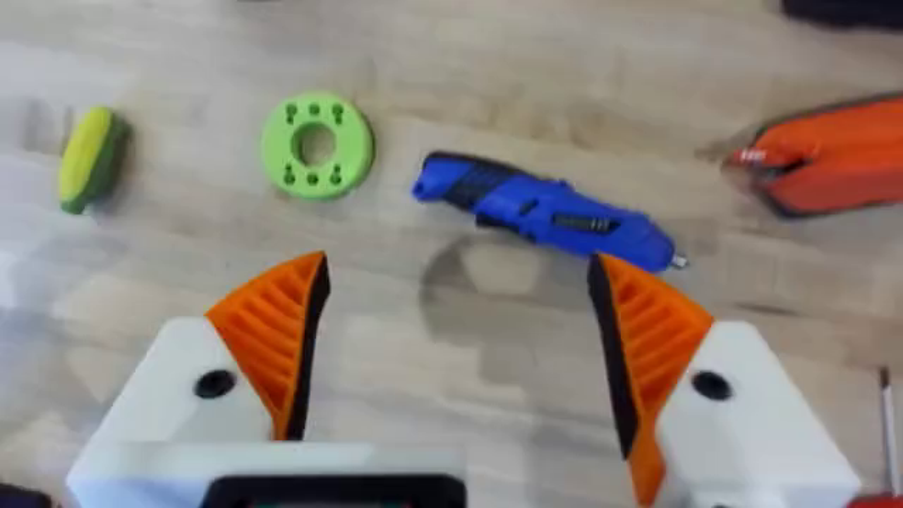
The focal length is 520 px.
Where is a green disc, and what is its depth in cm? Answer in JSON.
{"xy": [320, 181], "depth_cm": 41.4}
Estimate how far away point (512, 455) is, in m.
0.422
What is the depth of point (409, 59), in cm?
43.3
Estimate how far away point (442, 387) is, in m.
0.426
